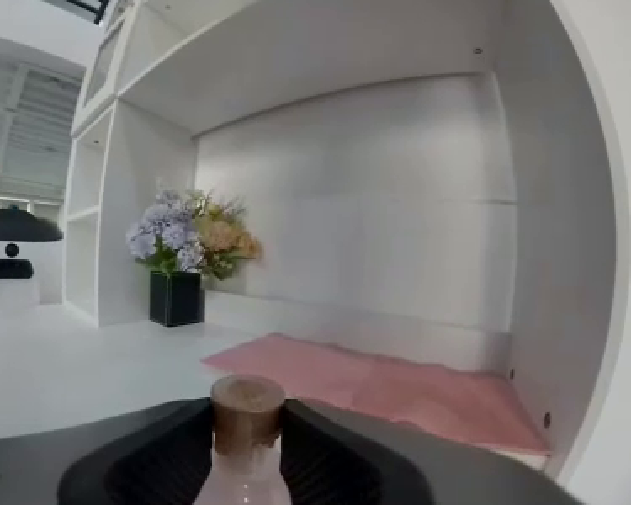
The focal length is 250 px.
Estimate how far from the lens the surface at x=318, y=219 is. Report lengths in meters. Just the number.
0.488

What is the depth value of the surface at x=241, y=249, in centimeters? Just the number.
48.9

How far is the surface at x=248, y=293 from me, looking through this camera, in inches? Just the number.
20.8

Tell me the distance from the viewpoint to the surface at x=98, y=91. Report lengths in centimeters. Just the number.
41.6

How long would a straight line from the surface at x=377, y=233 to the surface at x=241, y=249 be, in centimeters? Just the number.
25.8

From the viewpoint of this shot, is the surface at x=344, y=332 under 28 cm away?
Nope.

